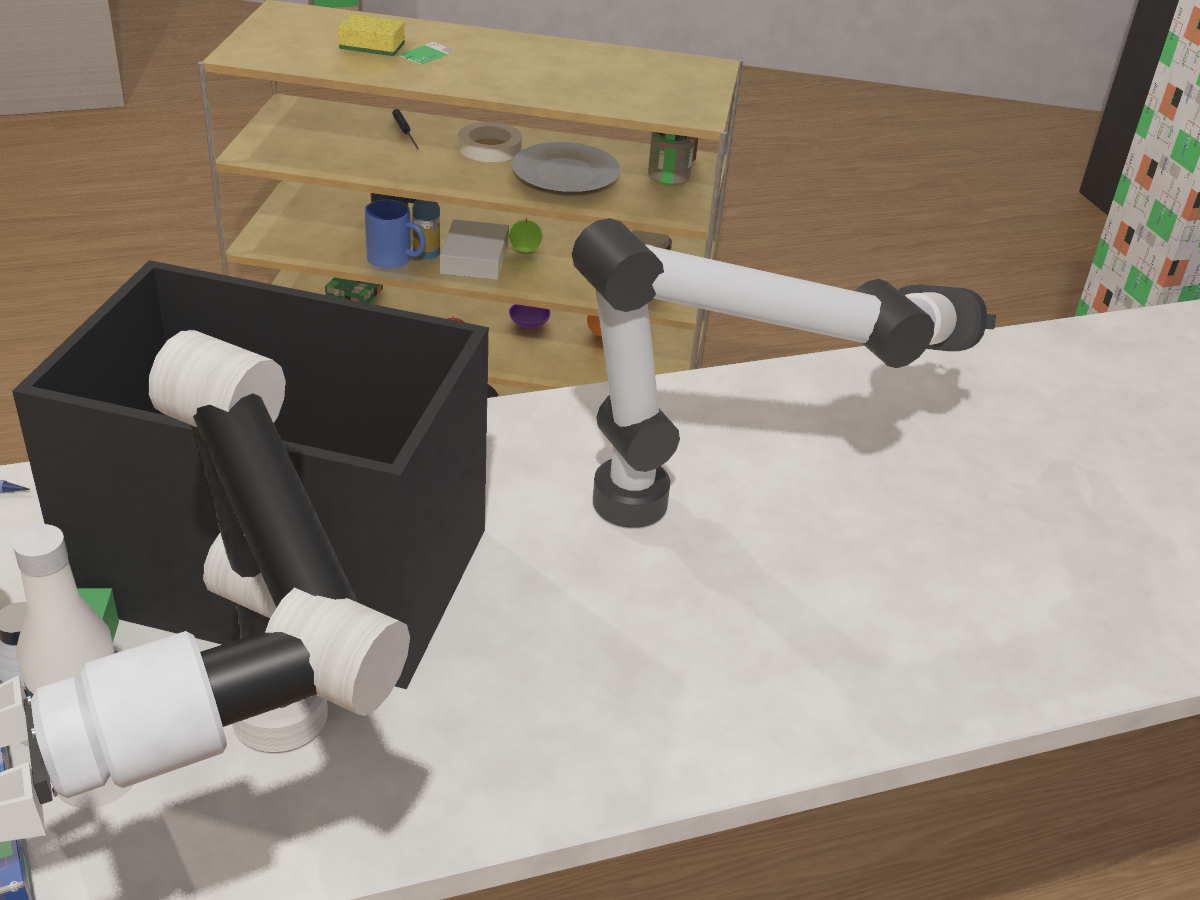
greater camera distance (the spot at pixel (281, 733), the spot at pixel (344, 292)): The spot at pixel (344, 292)
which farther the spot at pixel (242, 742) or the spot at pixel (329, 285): The spot at pixel (329, 285)
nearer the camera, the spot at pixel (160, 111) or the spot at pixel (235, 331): The spot at pixel (235, 331)
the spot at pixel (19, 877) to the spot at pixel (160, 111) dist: 3185 millimeters
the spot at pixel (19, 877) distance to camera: 889 millimeters
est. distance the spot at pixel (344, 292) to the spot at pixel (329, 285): 36 millimeters
